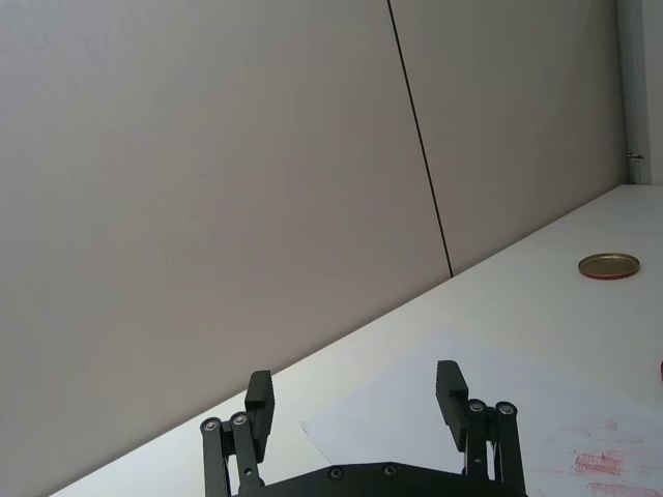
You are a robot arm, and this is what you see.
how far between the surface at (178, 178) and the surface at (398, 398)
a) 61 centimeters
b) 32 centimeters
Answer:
b
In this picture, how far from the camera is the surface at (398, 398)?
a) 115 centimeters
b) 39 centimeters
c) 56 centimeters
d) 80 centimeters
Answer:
b
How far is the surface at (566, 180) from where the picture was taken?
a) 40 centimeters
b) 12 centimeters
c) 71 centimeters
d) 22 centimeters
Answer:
c
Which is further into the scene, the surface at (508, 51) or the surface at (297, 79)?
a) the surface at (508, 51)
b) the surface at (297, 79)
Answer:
a
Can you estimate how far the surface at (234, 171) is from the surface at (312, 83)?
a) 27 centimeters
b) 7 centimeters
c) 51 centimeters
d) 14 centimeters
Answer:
d
